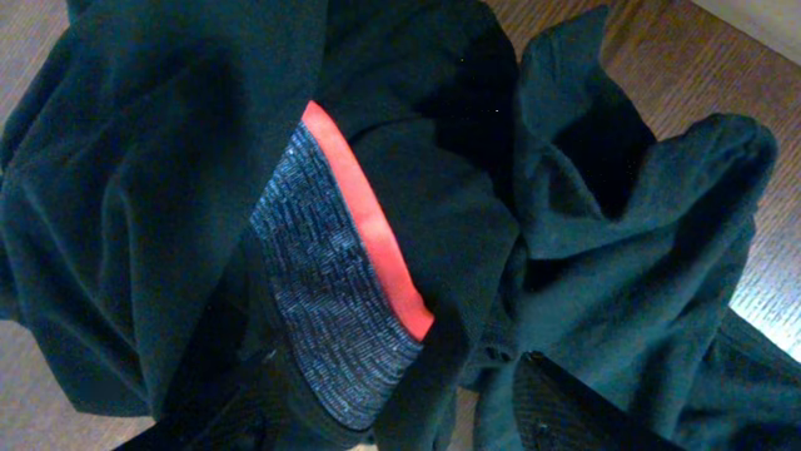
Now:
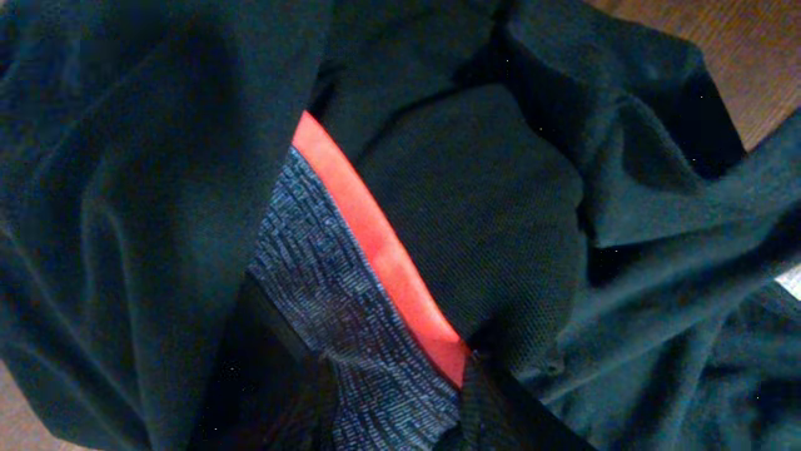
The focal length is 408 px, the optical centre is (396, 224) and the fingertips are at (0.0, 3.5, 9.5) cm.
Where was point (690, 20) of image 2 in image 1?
[669, 85]
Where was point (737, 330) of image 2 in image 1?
[716, 373]
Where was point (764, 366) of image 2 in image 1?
[742, 411]
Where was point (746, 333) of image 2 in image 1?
[725, 378]
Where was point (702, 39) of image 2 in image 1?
[681, 102]
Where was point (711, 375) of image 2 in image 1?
[691, 416]
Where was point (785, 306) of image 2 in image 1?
[764, 353]
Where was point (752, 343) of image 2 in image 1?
[731, 388]
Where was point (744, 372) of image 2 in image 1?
[723, 416]
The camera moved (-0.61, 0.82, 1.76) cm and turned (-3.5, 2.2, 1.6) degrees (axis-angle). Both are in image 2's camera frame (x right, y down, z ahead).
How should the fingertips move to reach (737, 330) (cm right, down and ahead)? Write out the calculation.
Match in image 1: (716, 373)
Lens distortion: small
Without the rotation = (716, 373) rotated by (3.5, -2.2, -1.6) degrees = (689, 333)
Shift in x = 689 − 737 = -48 px
Pixels from centre = 689 − 396 = 293 px
Depth = (focal length × move right − pixels from centre × move ahead) / shift = (408 × (-0.61) − 293 × 1.76) / (-48) = (-248.88 − 515.68) / (-48) = -764.56 / (-48) = 15.9 cm
Right of the camera ≈ 13.5 cm
Down from the camera ≈ 4.2 cm
From the fingertips = (right, down, depth) − fingertips = (13.5, 4.2, 15.9) − (0.0, 3.5, 9.5) = (13.5, 0.7, 6.4) cm
Between the fingers? no
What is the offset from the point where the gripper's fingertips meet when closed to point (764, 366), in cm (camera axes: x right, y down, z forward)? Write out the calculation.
Match in image 1: (742, 411)
Lens distortion: small
Without the rotation = (742, 411) rotated by (3.5, -2.2, -1.6) degrees = (712, 368)
Shift in x = 712 − 764 = -52 px
Pixels from centre = 712 − 396 = 316 px
Depth = (focal length × move right − pixels from centre × move ahead) / shift = (408 × (-0.61) − 316 × 1.76) / (-52) = (-248.88 − 556.16) / (-52) = -805.04 / (-52) = 15.5 cm
Right of the camera ≈ 14.1 cm
Down from the camera ≈ 5.5 cm
From the fingertips = (right, down, depth) − fingertips = (14.1, 5.5, 15.5) − (0.0, 3.5, 9.5) = (14.1, 2.0, 6.0) cm
Between the fingers? no
